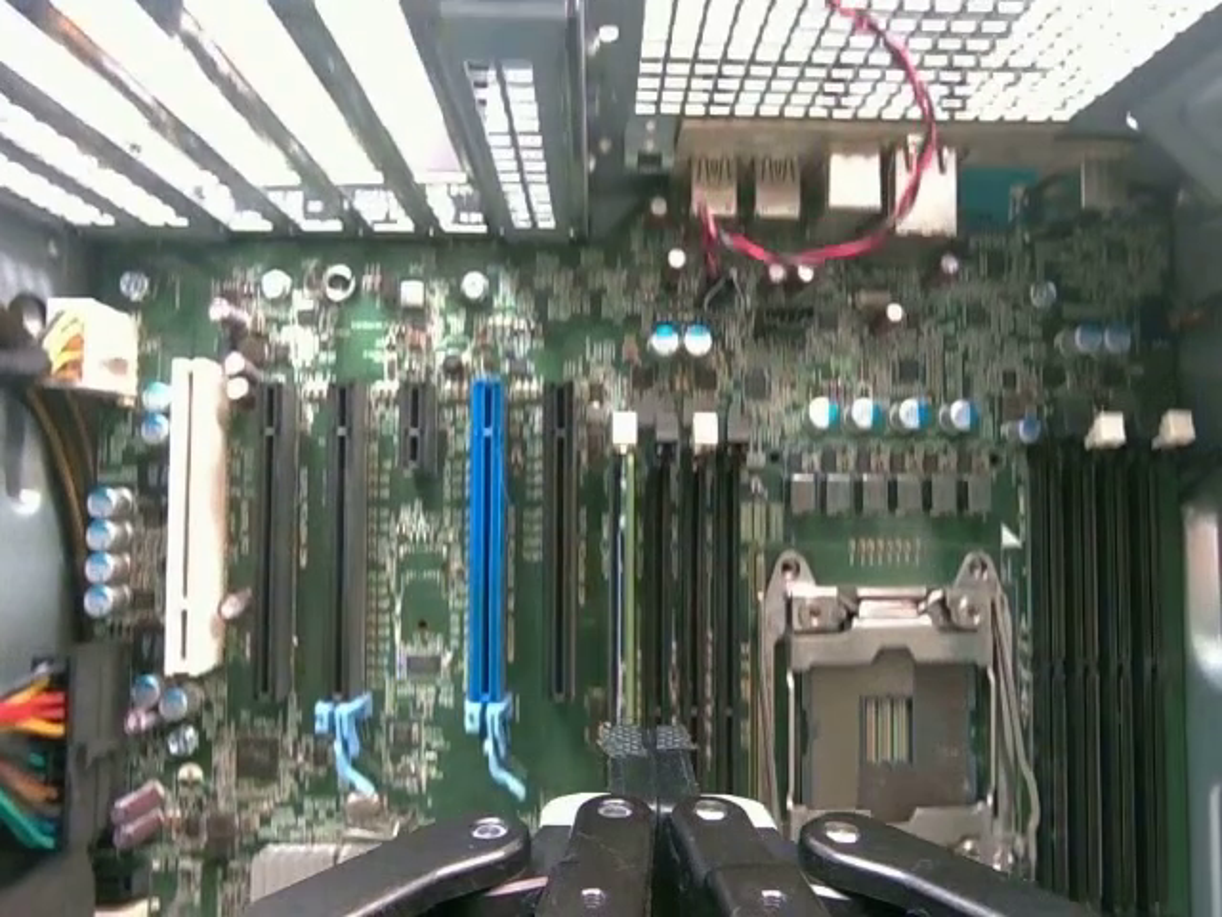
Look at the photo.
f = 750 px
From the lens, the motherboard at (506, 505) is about 9 in away.
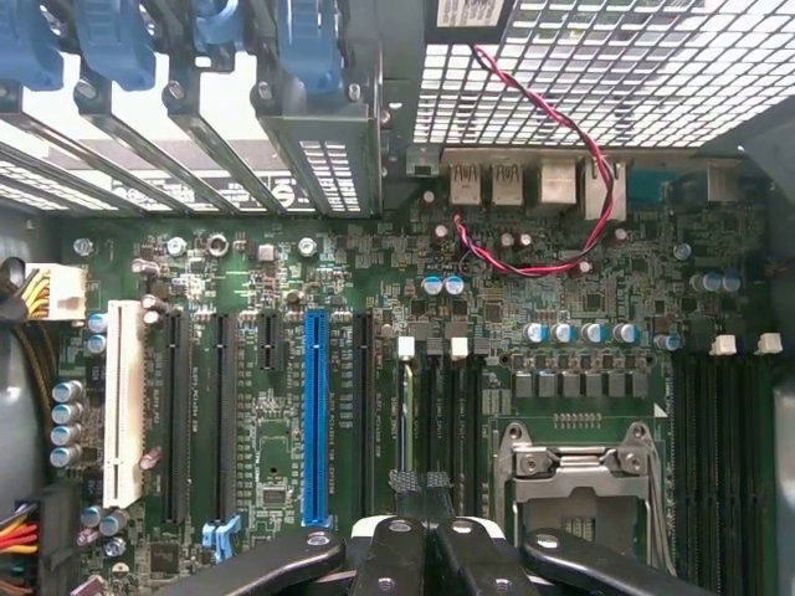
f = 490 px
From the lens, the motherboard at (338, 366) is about 9 in away.
